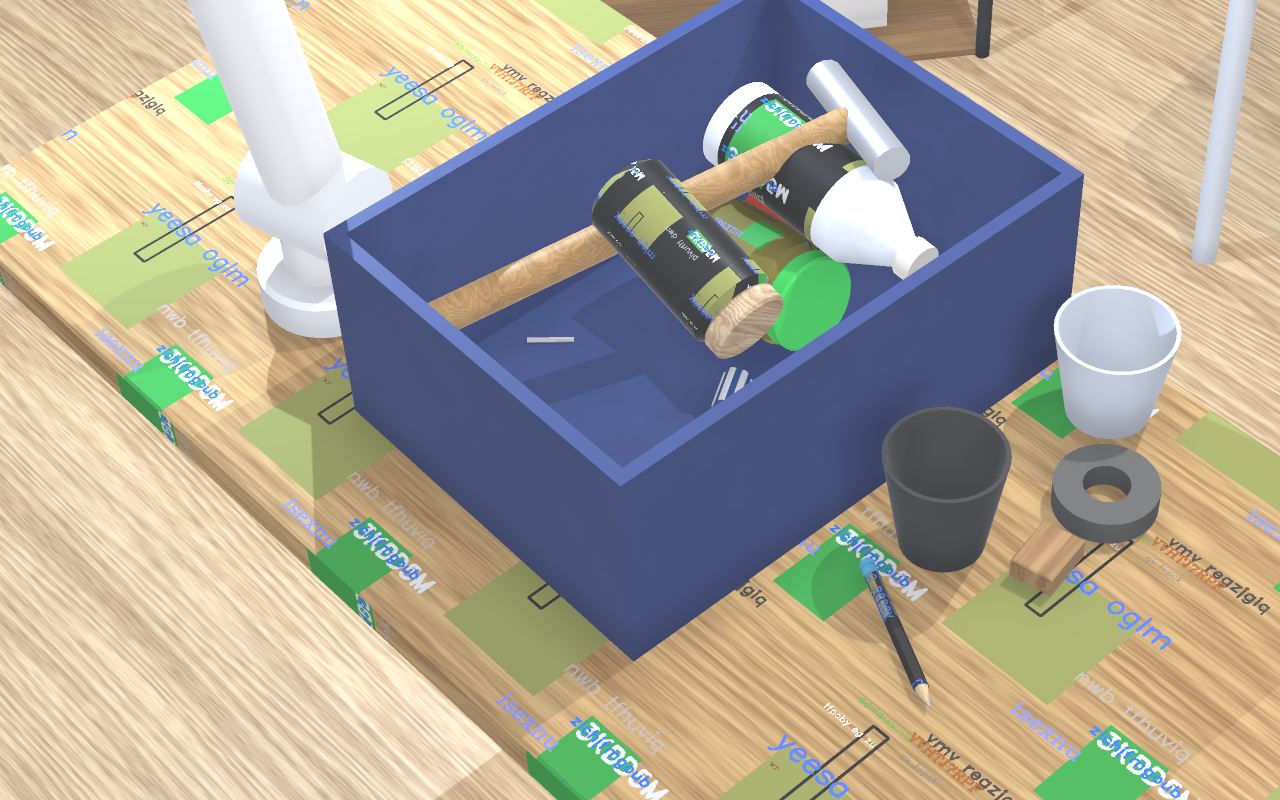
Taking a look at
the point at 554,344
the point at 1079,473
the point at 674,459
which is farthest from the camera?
the point at 554,344

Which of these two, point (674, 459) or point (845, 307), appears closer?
point (674, 459)

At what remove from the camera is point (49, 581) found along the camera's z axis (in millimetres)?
2712

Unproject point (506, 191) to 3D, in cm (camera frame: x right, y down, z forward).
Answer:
(-9.2, -14.3, 180.7)

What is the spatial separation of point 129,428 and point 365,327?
1.170 metres

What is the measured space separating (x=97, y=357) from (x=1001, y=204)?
654mm

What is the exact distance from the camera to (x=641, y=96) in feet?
6.069

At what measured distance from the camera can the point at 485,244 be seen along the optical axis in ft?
5.984

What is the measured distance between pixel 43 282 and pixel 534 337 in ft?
1.227

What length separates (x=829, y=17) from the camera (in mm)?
1850

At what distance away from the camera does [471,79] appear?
2.086 m

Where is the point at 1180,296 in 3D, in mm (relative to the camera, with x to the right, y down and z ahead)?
(599, -115, 2921)

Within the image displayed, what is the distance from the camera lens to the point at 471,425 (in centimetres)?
169.2

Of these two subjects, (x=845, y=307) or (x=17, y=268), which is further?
(x=17, y=268)

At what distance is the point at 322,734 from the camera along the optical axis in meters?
2.564

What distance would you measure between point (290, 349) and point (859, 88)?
446 millimetres

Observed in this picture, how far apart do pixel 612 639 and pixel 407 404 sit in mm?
216

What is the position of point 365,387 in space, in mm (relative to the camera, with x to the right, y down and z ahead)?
(-188, -9, 1806)

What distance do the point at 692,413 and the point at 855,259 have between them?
161 mm

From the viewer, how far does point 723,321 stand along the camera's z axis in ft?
5.490

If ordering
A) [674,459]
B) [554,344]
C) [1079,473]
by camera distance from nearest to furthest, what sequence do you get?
1. [674,459]
2. [1079,473]
3. [554,344]

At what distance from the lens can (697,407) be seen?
1.828 metres
